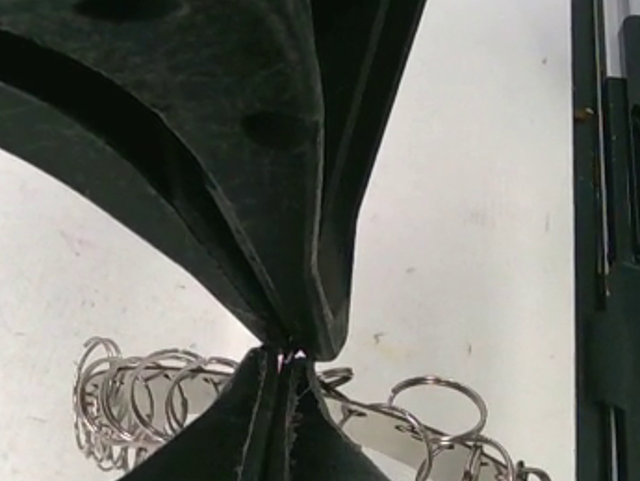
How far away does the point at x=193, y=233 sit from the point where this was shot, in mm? Roughly 111mm
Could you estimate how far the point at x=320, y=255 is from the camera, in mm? Roughly 125mm
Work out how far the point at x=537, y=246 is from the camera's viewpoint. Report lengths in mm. Roughly 432mm
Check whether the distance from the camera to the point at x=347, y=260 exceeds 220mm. Nope
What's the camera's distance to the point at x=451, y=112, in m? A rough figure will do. Roughly 0.49m
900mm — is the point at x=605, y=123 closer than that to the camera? Yep
